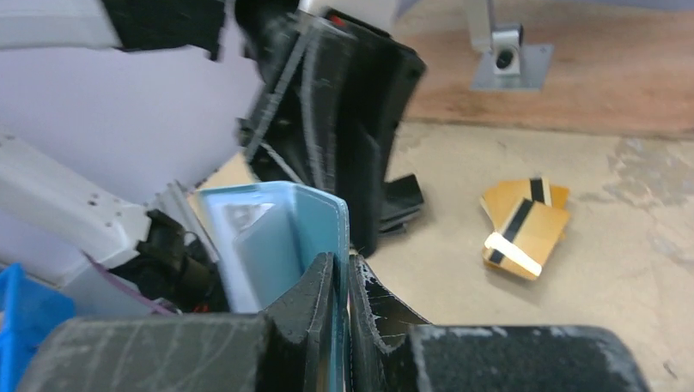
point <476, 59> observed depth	23.5 in
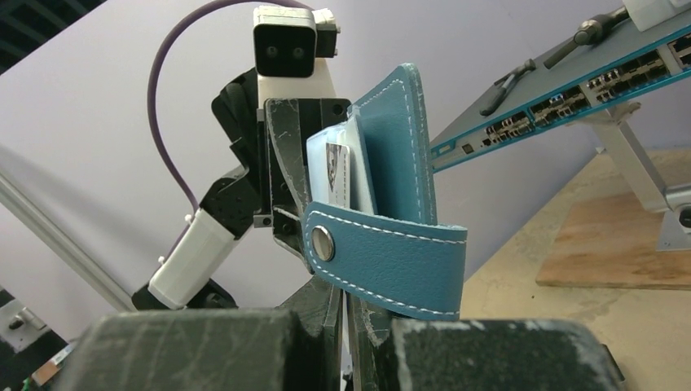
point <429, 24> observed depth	30.5 in
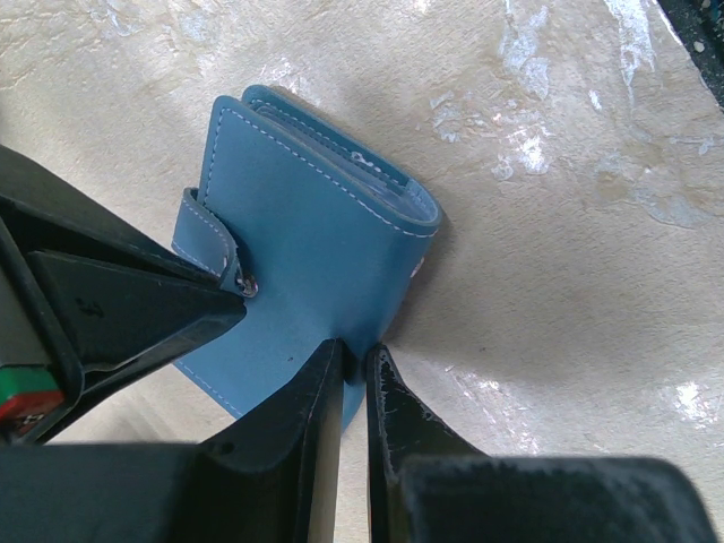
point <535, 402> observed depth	5.6 in
